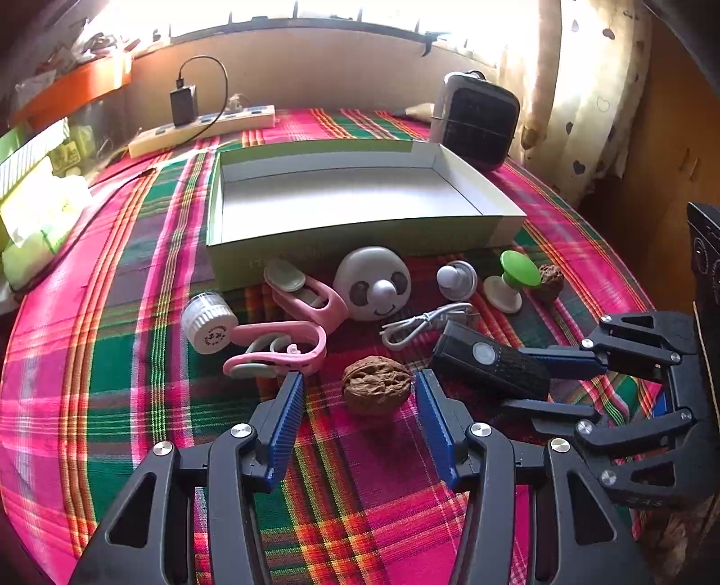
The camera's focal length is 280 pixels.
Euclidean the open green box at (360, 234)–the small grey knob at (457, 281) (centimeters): 6.4
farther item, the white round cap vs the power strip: power strip
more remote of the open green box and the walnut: open green box
